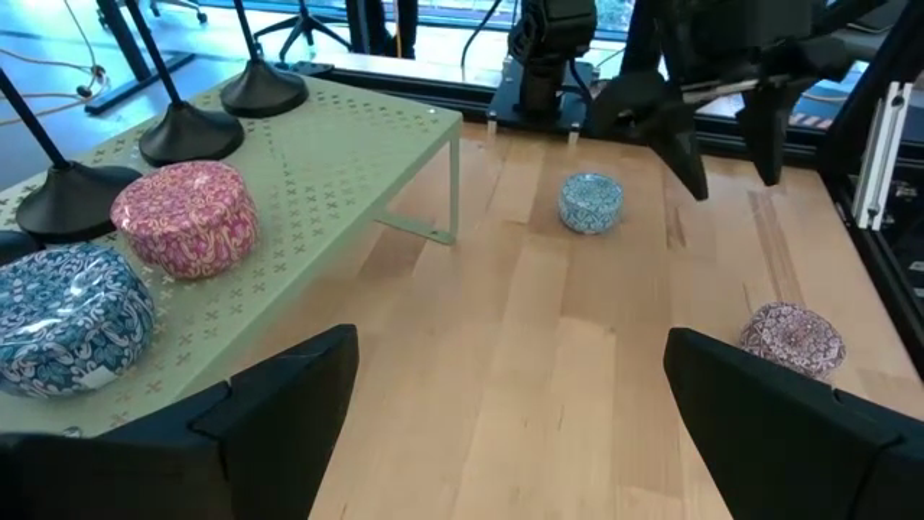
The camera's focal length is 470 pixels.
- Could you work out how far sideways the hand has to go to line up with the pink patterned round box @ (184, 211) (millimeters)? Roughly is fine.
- Left 145 mm.
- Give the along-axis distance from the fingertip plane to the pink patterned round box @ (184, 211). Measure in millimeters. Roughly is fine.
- Approx. 119 mm.
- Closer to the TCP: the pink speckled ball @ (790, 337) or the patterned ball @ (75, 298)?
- The patterned ball.
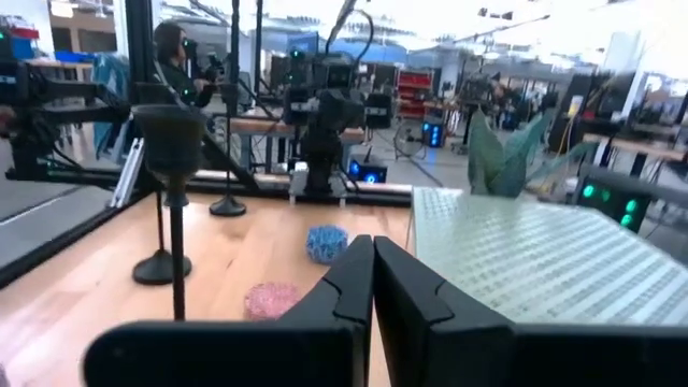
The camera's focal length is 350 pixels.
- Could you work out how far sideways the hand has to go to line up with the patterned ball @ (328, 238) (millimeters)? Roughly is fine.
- Left 32 mm.
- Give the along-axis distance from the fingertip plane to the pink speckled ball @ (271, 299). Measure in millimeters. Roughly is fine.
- Approx. 192 mm.
